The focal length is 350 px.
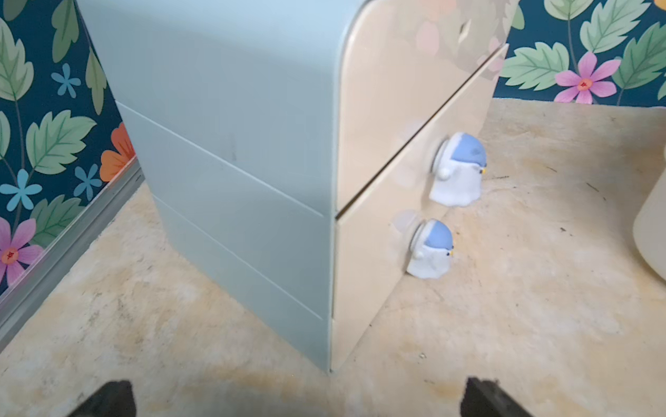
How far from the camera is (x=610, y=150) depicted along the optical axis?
0.34 metres

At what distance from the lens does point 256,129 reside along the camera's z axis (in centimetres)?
11.0

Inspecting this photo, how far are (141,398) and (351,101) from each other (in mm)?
177

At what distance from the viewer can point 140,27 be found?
4.66 inches

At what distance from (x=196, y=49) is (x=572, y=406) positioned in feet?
0.73

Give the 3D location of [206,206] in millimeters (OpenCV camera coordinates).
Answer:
(-62, -1, 166)

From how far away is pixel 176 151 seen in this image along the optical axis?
6.03 inches

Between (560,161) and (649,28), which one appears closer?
(560,161)

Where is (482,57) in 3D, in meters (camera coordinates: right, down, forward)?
(0.073, -0.070, 0.179)

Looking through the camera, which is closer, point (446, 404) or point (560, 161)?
point (446, 404)

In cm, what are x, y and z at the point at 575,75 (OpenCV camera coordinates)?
(26.2, -13.7, 40.1)

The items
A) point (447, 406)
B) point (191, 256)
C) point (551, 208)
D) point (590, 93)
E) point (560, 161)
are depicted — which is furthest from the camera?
point (590, 93)

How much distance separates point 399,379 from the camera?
0.614 feet

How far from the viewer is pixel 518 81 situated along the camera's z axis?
412 millimetres

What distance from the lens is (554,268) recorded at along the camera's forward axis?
0.24 metres

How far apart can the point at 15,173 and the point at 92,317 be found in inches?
6.05

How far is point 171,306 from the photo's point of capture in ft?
0.70

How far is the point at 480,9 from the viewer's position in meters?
0.15

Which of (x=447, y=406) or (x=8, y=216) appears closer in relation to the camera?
(x=447, y=406)

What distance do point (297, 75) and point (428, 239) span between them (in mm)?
136

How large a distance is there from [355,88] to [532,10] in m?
0.38

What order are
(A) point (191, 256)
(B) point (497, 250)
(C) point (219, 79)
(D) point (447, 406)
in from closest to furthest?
(C) point (219, 79) → (D) point (447, 406) → (A) point (191, 256) → (B) point (497, 250)

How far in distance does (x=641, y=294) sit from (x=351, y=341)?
0.18 metres
